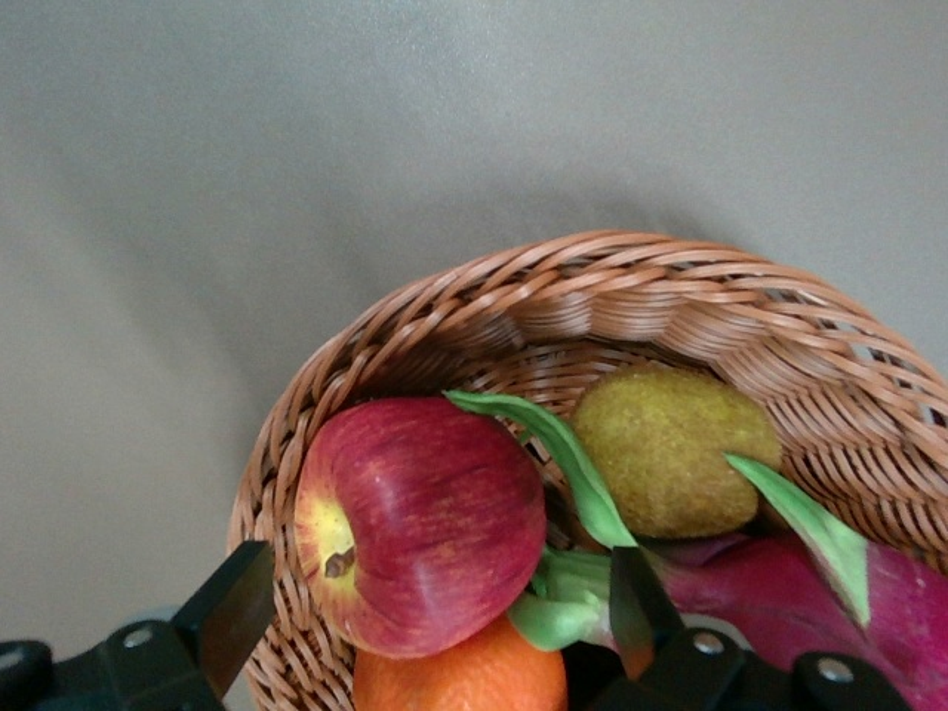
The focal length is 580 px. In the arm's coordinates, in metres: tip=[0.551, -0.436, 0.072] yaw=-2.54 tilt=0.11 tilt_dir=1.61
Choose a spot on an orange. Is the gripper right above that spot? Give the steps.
Orange: pixel (461, 668)
Going straight down, the gripper lands at: (442, 578)
Error right in the image ≈ 0.005 m
Error up in the image ≈ -0.029 m
Image right, in the arm's axes = (cos(yaw), sin(yaw)) = (cos(-2.54), sin(-2.54)) = (-0.824, -0.566)
Image up, in the arm's axes = (-sin(yaw), cos(yaw)) = (0.566, -0.824)
Move = error right * image right + error up * image up = 0.005 * (-0.824, -0.566) + (-0.029) * (0.566, -0.824) = (-0.021, 0.021) m
Target = tip + move = (0.551, -0.436) + (-0.021, 0.021) = (0.530, -0.415) m
Length of the move = sqrt((-0.021)^2 + 0.021^2) = 0.030 m
Lined up (within 0.02 m)? 0.030 >= 0.02, so no
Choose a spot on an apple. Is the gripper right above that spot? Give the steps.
Apple: pixel (421, 526)
Going straight down, the gripper lands at: (442, 578)
Error right in the image ≈ -0.002 m
Error up in the image ≈ 0.027 m
Image right, in the arm's axes = (cos(yaw), sin(yaw)) = (cos(-2.54), sin(-2.54)) = (-0.824, -0.566)
Image up, in the arm's axes = (-sin(yaw), cos(yaw)) = (0.566, -0.824)
Move = error right * image right + error up * image up = -0.002 * (-0.824, -0.566) + 0.027 * (0.566, -0.824) = (0.017, -0.021) m
Target = tip + move = (0.551, -0.436) + (0.017, -0.021) = (0.568, -0.457) m
Length of the move = sqrt(0.017^2 + (-0.021)^2) = 0.027 m
Lined up (within 0.02 m)? 0.027 >= 0.02, so no
